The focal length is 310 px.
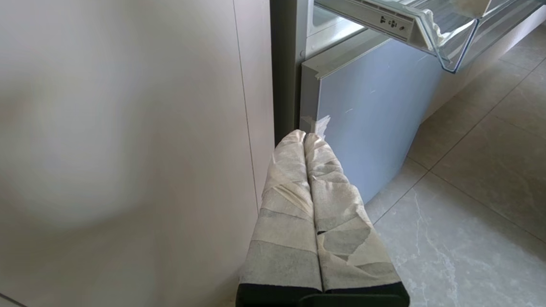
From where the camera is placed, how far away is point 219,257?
32.68 inches

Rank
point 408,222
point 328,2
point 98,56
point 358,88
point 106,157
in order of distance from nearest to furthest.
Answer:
point 98,56 < point 106,157 < point 328,2 < point 358,88 < point 408,222

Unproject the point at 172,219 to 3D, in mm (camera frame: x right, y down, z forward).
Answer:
(-196, 128, 612)

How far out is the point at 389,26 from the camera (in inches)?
19.13

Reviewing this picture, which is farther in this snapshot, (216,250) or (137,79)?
(216,250)

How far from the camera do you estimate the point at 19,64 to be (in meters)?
0.31

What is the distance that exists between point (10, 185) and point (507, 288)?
4.485ft

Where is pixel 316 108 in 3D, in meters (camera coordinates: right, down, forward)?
(0.080, -0.085, 0.587)

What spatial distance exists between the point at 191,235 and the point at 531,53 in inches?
91.44

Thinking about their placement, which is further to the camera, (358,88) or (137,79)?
(358,88)

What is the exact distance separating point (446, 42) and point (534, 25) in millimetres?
2272

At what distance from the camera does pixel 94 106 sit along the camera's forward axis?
38.6cm

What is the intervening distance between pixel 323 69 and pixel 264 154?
0.23 metres

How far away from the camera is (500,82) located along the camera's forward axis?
1.77m

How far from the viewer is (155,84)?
427mm

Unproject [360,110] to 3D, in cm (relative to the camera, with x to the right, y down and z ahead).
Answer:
(19.4, -9.8, 71.2)

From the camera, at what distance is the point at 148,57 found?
0.40 metres

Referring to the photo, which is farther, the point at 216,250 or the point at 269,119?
the point at 216,250

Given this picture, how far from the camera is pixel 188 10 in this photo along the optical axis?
0.40 metres

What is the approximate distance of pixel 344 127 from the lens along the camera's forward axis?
712 millimetres

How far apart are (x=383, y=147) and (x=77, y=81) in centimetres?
83.6

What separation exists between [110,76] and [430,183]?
4.282ft

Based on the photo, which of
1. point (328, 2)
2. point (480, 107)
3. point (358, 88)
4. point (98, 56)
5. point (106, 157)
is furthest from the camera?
point (480, 107)
